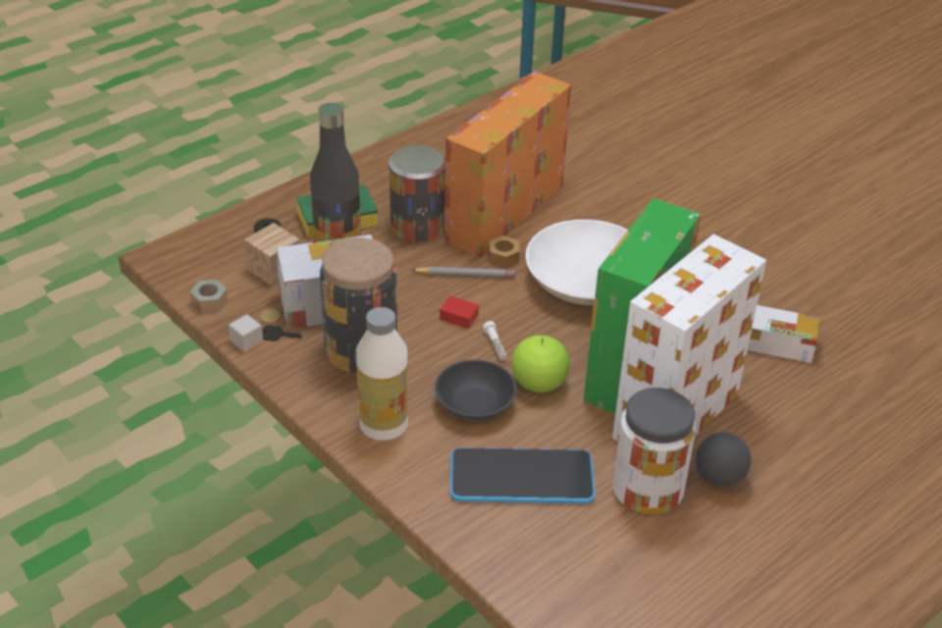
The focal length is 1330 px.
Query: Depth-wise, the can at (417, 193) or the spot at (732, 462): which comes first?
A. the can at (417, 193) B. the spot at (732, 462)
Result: B
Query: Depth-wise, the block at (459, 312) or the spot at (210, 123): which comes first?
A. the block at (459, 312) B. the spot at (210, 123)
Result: A
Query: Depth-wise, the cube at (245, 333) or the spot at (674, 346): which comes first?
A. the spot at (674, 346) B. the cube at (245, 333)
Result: A
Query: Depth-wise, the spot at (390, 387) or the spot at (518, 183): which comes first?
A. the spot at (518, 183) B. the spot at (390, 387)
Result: B
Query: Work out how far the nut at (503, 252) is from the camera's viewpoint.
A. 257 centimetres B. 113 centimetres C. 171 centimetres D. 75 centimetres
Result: C
